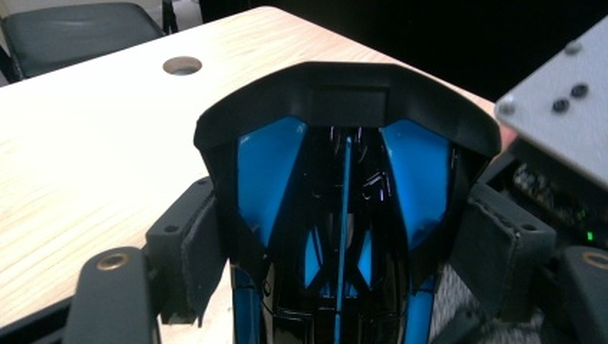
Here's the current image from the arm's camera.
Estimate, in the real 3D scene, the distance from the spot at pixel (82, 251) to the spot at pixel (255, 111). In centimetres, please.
23.1
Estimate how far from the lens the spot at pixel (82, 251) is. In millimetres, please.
227
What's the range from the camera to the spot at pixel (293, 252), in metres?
0.081
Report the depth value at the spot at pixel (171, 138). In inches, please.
12.5
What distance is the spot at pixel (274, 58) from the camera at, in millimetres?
446
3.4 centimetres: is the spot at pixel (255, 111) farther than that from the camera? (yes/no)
Yes.
